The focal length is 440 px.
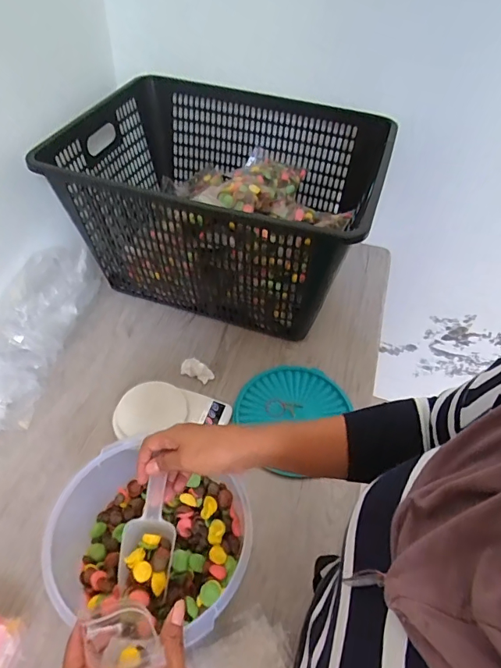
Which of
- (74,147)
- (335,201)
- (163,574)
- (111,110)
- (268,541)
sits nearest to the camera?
(163,574)

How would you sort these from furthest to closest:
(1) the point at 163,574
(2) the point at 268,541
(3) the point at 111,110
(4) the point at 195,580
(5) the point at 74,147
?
(3) the point at 111,110 → (5) the point at 74,147 → (2) the point at 268,541 → (4) the point at 195,580 → (1) the point at 163,574

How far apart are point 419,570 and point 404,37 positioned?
25.46 inches

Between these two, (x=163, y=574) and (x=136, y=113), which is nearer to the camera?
(x=163, y=574)

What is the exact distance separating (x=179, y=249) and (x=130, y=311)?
0.747 ft

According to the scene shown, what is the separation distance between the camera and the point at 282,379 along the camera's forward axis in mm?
800

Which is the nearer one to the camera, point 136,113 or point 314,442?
point 314,442

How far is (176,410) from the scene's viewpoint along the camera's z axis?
72.2cm

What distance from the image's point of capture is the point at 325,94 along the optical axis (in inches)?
32.94

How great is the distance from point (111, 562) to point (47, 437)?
270 millimetres

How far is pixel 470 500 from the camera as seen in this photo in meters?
0.251

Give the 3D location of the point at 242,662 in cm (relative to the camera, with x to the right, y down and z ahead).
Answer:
(-1.0, 39.1, 52.4)

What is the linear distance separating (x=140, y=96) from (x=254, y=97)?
0.234 metres

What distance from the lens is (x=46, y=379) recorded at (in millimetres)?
762

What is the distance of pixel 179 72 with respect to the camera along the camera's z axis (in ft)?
2.920

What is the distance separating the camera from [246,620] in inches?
22.01

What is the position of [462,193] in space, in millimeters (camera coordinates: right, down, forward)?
(440, -291, 916)

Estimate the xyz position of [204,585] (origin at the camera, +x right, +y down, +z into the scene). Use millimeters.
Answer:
(-48, 263, 461)

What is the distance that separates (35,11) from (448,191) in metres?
0.845

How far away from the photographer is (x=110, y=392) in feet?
2.553

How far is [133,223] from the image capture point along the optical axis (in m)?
0.717

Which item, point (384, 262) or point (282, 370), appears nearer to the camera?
point (282, 370)

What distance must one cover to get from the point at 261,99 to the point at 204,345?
1.668ft
